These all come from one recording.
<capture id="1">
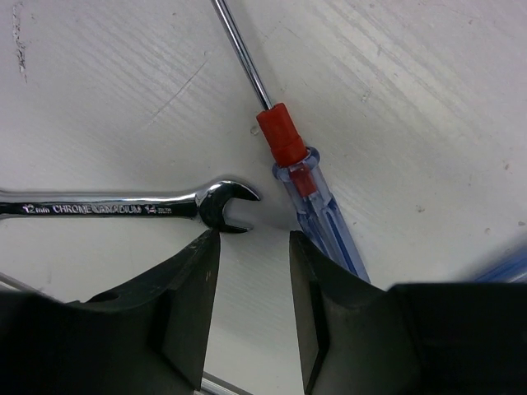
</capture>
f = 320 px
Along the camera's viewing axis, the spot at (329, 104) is 13 centimeters out.
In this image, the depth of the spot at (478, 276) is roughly 17 centimeters.
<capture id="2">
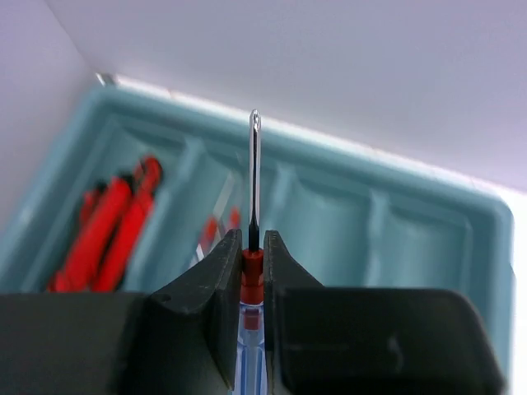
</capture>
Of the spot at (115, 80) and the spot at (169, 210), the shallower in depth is the spot at (169, 210).
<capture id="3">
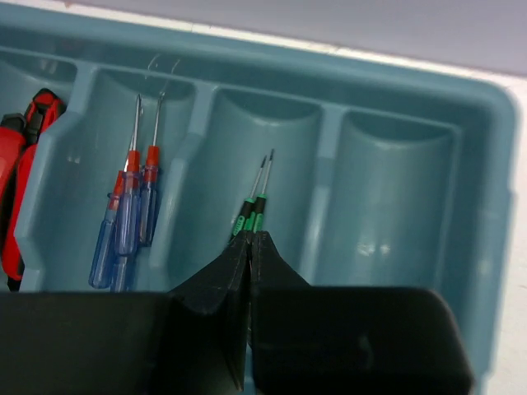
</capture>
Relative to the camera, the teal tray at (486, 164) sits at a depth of 24 centimeters.
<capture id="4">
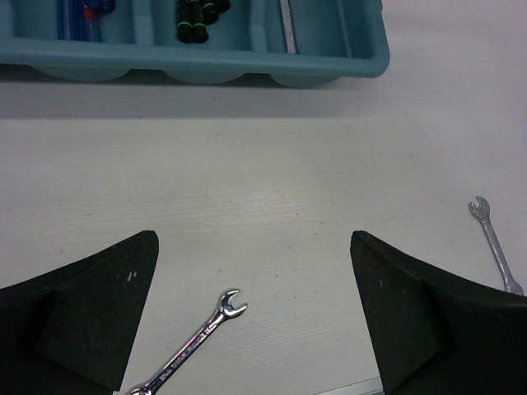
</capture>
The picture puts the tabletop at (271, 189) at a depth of 38 centimeters.
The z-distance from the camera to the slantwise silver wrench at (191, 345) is 32 centimeters.
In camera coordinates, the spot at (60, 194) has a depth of 32 centimeters.
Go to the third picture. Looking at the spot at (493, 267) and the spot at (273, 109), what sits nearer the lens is the spot at (493, 267).
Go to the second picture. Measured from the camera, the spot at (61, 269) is 36 centimeters away.
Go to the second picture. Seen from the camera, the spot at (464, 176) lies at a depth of 46 centimeters.
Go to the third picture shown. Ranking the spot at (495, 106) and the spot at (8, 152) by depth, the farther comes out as the spot at (8, 152).
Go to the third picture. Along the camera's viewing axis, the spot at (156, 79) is 30 centimeters out.
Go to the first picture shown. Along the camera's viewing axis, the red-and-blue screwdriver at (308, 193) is 14 centimeters out.
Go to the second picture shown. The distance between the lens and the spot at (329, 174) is 39 centimeters.
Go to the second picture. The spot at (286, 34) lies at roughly 32 centimeters from the camera.
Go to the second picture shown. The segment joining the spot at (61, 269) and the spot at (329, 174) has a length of 33 centimeters.
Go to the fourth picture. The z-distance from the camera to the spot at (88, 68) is 31 centimeters.
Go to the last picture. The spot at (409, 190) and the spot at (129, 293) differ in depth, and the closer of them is the spot at (129, 293).
